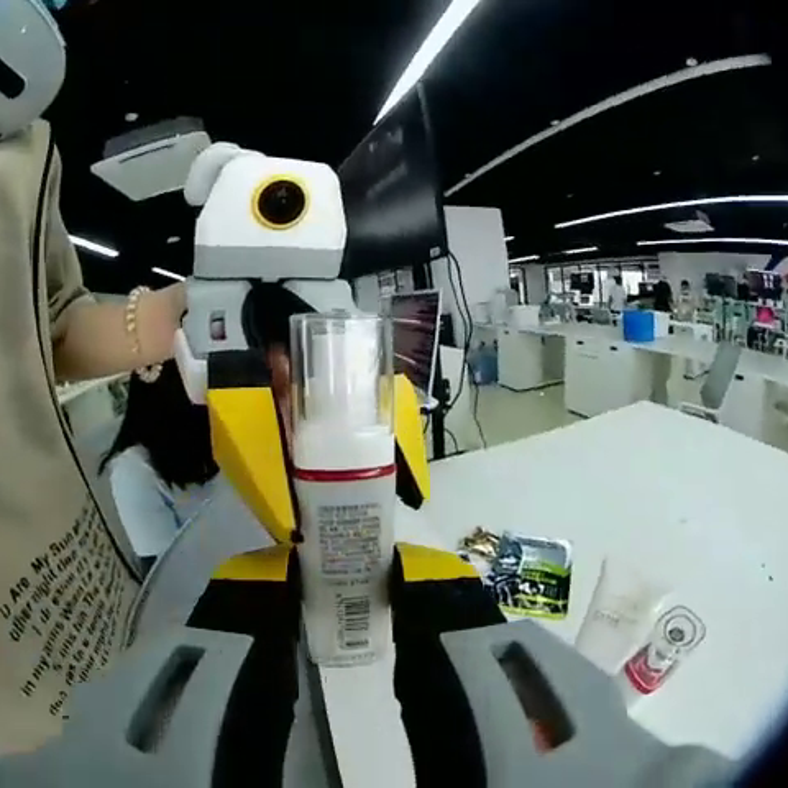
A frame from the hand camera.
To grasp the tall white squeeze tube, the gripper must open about 25mm.
